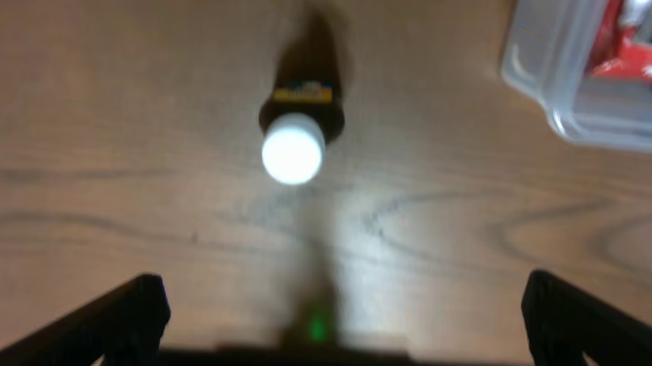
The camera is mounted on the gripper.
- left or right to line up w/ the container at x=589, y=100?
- right
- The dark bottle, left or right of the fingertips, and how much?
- left 1.6 cm
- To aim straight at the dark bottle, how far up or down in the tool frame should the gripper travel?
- up 0.9 cm
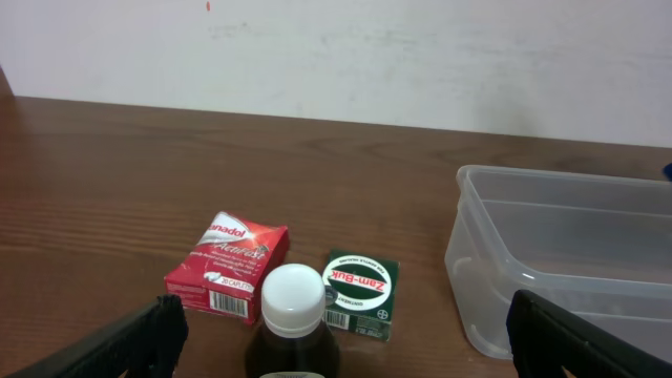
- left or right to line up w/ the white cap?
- left
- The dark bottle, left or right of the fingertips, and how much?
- left 2.2 cm
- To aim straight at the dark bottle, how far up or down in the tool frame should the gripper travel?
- down 7.0 cm
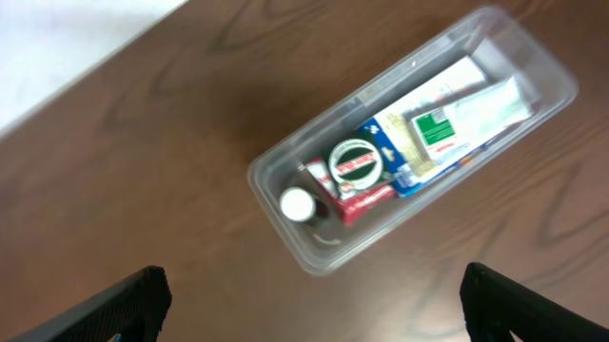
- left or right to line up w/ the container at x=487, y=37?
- right
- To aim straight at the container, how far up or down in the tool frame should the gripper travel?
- up 5.6 cm
